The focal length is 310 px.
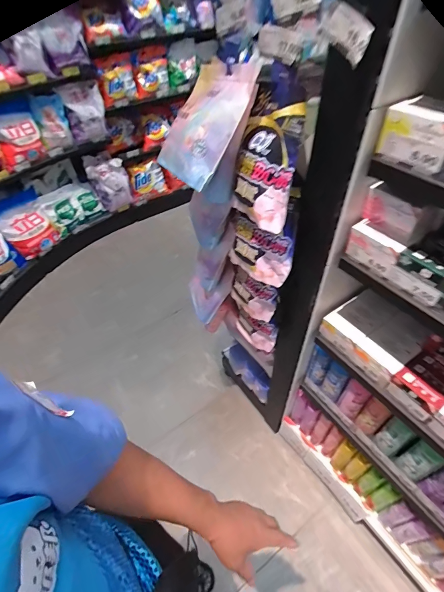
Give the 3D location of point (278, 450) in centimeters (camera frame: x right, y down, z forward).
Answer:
(23.6, 64.0, 129.5)

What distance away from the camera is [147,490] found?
1.380 ft

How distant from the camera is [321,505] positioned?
116.1cm

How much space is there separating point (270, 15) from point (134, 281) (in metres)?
1.53

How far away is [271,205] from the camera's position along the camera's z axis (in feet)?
1.89

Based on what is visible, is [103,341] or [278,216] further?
[103,341]

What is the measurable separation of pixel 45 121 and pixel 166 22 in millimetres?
835

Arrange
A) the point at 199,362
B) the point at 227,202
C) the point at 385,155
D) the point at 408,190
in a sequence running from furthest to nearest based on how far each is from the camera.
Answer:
1. the point at 199,362
2. the point at 227,202
3. the point at 408,190
4. the point at 385,155

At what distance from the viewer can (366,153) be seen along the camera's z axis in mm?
487

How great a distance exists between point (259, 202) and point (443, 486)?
0.78m

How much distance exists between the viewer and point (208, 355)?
1666 mm

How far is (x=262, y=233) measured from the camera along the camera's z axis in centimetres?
66.6

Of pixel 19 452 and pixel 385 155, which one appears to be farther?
pixel 385 155

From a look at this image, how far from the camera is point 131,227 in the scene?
7.397 ft

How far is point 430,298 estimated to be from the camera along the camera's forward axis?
520mm

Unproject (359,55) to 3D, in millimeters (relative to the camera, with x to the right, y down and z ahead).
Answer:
(176, -307, 398)

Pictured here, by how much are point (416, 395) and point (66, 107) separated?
1.93m

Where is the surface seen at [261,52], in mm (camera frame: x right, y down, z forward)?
(68, -416, 533)

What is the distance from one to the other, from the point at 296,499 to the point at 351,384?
63.7cm

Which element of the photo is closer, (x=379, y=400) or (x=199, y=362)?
(x=379, y=400)

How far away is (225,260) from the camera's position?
2.699 feet

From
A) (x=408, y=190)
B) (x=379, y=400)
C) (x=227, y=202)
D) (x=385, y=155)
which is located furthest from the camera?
(x=379, y=400)

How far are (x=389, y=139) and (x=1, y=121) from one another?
178.2 centimetres
